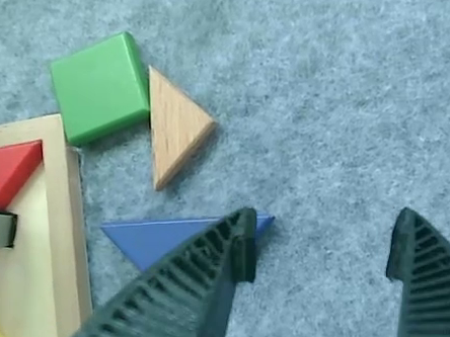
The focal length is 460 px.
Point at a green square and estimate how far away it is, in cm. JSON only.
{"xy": [99, 88], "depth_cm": 17.9}
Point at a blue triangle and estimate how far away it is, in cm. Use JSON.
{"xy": [150, 240], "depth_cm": 16.8}
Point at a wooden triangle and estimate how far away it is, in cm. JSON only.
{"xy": [172, 135], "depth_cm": 17.1}
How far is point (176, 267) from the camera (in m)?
0.102
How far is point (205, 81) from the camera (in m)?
0.182
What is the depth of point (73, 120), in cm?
17.9
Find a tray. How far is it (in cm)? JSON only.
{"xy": [75, 238], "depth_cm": 17.8}
